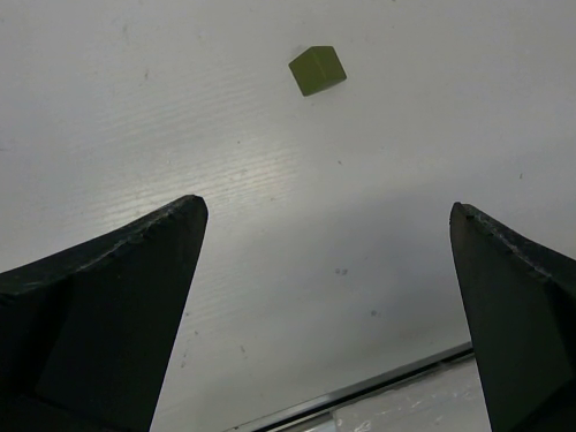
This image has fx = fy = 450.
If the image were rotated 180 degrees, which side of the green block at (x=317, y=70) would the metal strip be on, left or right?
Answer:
Left.
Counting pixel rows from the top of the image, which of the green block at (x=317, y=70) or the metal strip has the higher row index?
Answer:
The metal strip.
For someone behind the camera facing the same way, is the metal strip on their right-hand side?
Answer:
Yes.
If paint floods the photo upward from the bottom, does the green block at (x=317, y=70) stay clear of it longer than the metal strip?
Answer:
Yes.
